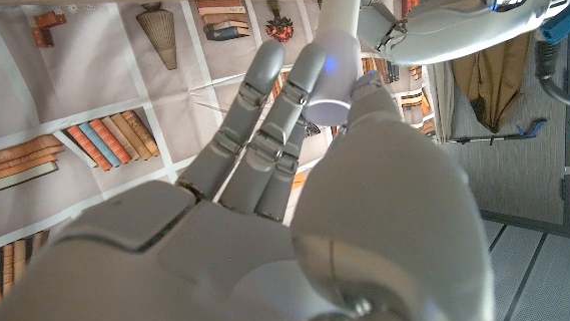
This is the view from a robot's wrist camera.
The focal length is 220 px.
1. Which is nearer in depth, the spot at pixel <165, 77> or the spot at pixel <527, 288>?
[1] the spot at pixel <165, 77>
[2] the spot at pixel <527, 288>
[1] the spot at pixel <165, 77>
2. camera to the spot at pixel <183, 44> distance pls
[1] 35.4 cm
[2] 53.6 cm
[2] 53.6 cm
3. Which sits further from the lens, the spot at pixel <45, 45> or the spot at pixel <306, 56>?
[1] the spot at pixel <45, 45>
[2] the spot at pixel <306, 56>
[1] the spot at pixel <45, 45>
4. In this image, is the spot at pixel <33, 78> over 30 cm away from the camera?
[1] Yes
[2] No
[1] Yes
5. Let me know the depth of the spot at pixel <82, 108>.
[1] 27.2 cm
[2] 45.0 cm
[2] 45.0 cm
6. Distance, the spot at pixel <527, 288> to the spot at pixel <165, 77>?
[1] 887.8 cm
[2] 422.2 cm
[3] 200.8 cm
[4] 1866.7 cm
[3] 200.8 cm
